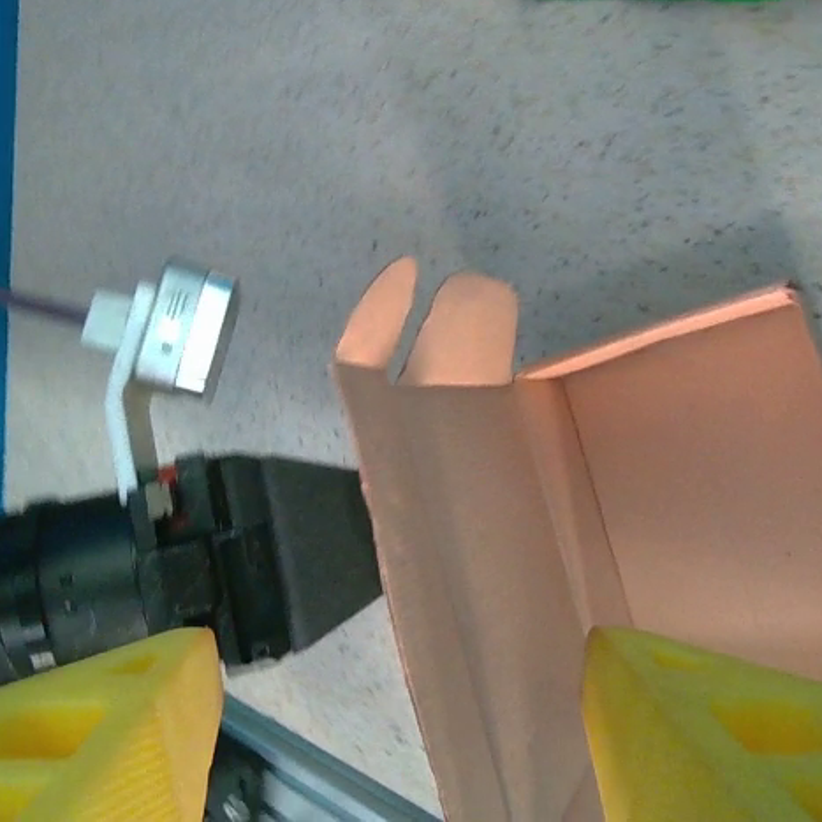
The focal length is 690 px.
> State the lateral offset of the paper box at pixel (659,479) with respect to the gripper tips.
Roughly 11.1 centimetres to the right.
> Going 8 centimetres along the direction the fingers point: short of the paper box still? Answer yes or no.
yes
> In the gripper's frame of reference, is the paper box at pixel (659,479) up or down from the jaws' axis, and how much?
Move 8.3 centimetres down.
